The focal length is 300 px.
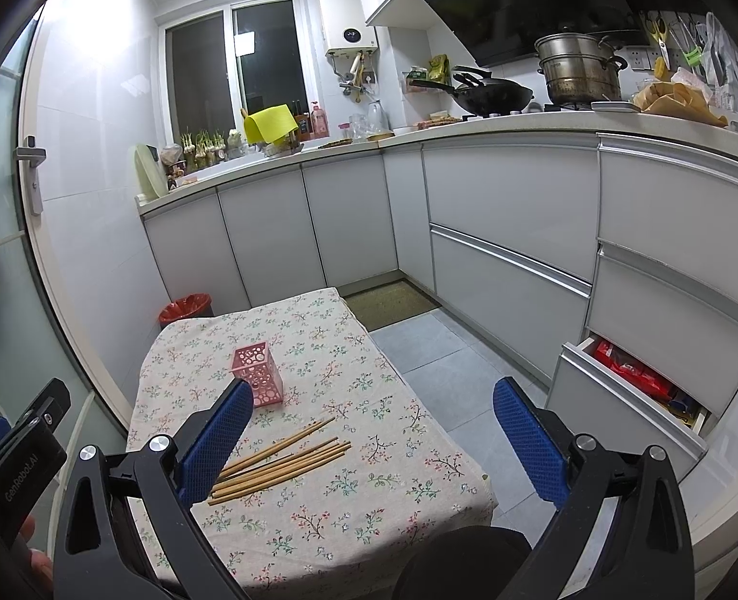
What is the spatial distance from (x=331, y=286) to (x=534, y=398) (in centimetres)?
108.5

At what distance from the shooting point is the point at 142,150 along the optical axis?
39.84 inches

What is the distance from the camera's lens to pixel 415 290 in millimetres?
1540

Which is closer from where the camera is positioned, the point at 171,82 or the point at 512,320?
the point at 512,320

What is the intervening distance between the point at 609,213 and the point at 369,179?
113.2 centimetres

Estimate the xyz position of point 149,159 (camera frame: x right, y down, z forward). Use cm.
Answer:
(-112.6, -71.1, 108.2)

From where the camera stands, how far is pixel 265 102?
1.581 m

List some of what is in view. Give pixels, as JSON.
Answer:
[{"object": "dark stool", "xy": [465, 566]}]

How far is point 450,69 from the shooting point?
4.209ft

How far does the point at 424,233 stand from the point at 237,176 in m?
0.859

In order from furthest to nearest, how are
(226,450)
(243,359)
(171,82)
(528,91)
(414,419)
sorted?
(171,82), (528,91), (243,359), (414,419), (226,450)

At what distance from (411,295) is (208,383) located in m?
1.085

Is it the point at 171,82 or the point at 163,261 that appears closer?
the point at 163,261

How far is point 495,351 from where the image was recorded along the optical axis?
100.3 centimetres

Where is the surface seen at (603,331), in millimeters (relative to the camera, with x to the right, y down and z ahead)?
(522, 70, 509)

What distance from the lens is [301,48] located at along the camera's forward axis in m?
1.464

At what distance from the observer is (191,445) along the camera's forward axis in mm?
69

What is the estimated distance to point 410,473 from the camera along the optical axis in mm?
355
